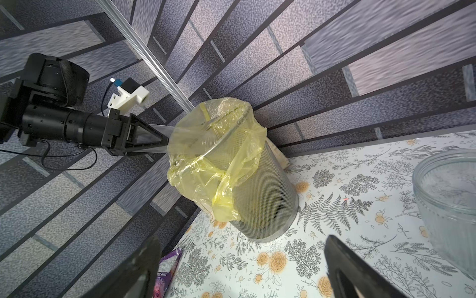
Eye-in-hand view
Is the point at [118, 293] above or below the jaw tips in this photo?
Below

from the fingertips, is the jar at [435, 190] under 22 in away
Yes

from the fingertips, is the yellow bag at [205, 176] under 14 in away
Yes

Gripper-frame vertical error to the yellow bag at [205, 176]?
Down: 3.3 in

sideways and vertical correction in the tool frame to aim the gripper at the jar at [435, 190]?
Right: 8.2 in / down: 1.1 in

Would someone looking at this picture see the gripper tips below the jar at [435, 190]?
Yes

